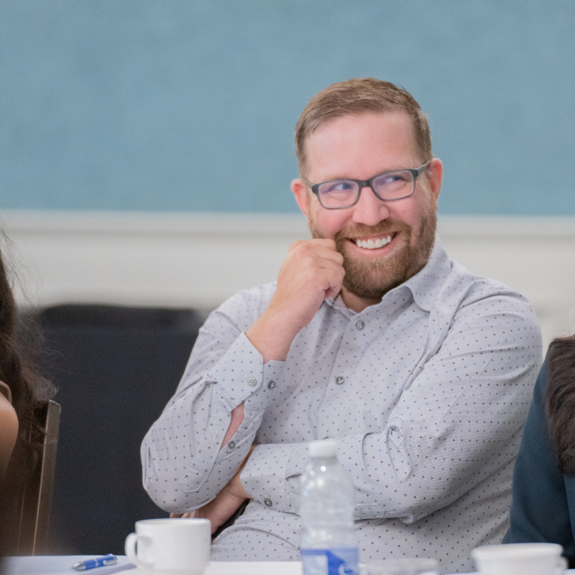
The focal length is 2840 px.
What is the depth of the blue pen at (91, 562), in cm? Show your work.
Edge pixels: (72, 566), (117, 558)
Physical span across the view: about 4.7 cm
Span in pixels = sqrt((117 - 72)^2 + (566 - 558)^2) = 46 px
Depth = focal length * physical span / span in pixels = 2840 * 4.7 / 46 = 290.2 cm
